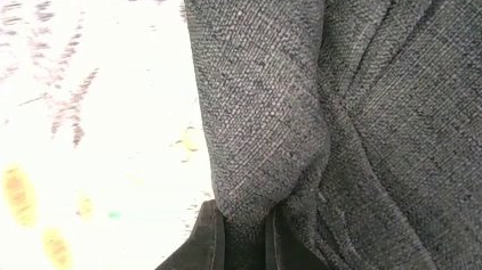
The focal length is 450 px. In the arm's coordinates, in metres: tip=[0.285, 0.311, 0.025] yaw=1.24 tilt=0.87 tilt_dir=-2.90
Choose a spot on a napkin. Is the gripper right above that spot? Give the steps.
Napkin: at (438, 49)
Where the gripper would land: (264, 207)
Error right in the picture ~ 0.055 m
Error up in the picture ~ 0.053 m
Picture right, in the arm's axes = (cos(yaw), sin(yaw)) = (cos(1.24), sin(1.24)) = (0.325, 0.946)
Picture up, in the arm's axes = (-sin(yaw), cos(yaw)) = (-0.946, 0.325)
Move = error right * picture right + error up * picture up = 0.055 * (0.325, 0.946) + 0.053 * (-0.946, 0.325) = (-0.032, 0.069) m
Goal = tip + move = (0.285, 0.311) + (-0.032, 0.069) = (0.253, 0.380) m
Distance to move = sqrt((-0.032)**2 + 0.069**2) = 0.076 m
Lined up (within 0.02 m)? 0.076 >= 0.02, so no
